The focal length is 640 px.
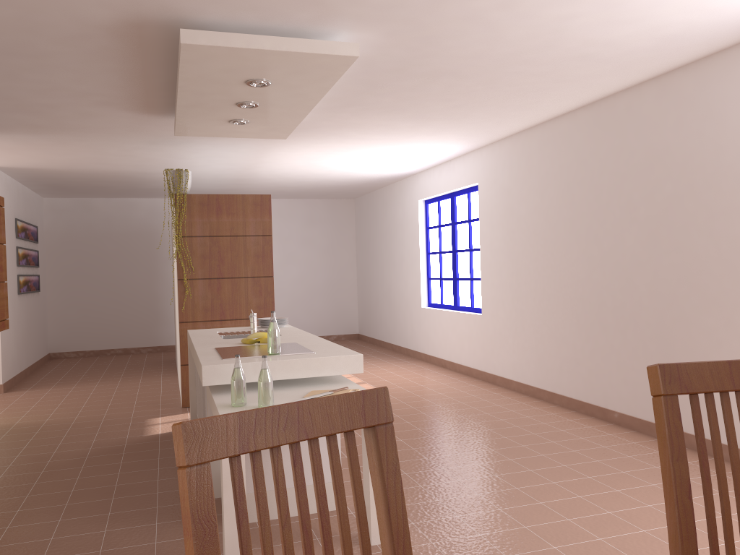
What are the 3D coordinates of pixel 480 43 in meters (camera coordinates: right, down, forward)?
(0.63, -1.32, 3.62)

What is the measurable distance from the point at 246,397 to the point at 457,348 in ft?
16.2

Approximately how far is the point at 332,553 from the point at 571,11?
3049 millimetres

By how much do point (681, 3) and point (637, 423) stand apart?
2881mm

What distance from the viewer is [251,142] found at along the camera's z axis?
20.2ft

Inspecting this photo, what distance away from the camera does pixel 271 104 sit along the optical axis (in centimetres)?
426

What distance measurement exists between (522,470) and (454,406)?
1839mm

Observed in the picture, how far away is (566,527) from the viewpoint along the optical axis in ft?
9.88

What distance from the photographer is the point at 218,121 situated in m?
4.70

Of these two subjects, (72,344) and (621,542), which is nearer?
(621,542)

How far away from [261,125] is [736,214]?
327cm

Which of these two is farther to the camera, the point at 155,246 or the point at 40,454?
the point at 155,246

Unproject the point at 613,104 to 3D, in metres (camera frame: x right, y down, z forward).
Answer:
(1.83, -1.30, 4.81)

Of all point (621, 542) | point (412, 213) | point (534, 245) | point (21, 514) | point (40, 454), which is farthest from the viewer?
point (412, 213)

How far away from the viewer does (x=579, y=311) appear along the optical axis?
530 centimetres

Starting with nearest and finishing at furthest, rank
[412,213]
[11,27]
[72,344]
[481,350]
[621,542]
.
[621,542], [11,27], [481,350], [412,213], [72,344]

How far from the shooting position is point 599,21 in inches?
131

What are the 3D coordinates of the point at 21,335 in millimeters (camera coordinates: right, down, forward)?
(-4384, 731, 8058)

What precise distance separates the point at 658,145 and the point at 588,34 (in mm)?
1243

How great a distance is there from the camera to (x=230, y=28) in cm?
328

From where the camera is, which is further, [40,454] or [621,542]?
[40,454]

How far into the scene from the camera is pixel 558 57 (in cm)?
390

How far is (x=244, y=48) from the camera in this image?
3178 millimetres
